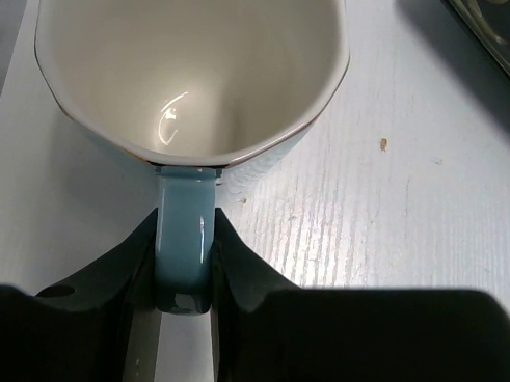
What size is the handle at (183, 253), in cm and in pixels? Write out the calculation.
Actual size ≈ 3.8 cm
Endpoints: (180, 313), (189, 167)
Size in the image = √((189 - 180)² + (313 - 167)²) = 146 px
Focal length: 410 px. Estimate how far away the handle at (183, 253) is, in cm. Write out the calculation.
Distance from the camera = focal length · actual size / size in the image = 410 · 3.8 / 146 = 10.7 cm
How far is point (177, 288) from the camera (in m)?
0.104
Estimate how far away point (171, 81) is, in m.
0.167
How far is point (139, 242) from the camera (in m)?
0.106
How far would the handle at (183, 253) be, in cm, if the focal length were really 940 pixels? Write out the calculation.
Distance from the camera = focal length · actual size / size in the image = 940 · 3.8 / 146 = 24.5 cm
